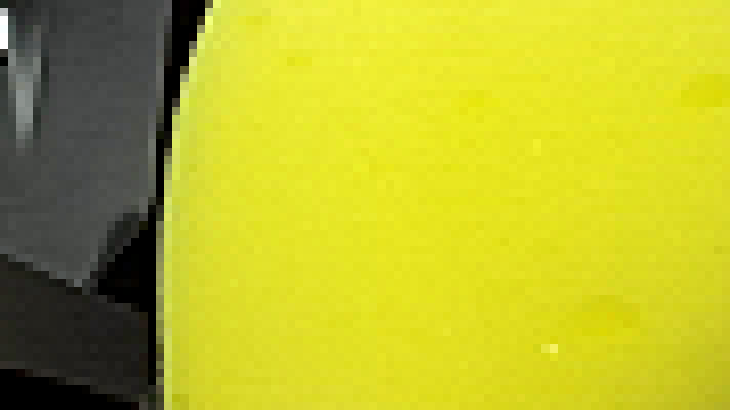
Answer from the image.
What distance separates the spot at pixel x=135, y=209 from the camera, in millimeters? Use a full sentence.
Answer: The z-distance from the camera to the spot at pixel x=135, y=209 is 481 mm.
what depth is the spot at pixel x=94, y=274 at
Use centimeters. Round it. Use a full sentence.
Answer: From the viewpoint of this photo, the spot at pixel x=94, y=274 is 48 cm away.
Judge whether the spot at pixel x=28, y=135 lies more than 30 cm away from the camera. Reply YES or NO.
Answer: YES
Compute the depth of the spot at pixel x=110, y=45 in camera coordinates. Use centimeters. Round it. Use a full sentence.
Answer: The spot at pixel x=110, y=45 appears at a camera distance of 51 cm.
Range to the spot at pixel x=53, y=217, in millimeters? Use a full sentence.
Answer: The spot at pixel x=53, y=217 appears at a camera distance of 522 mm.
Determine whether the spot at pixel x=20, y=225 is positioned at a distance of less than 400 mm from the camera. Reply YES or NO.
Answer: NO
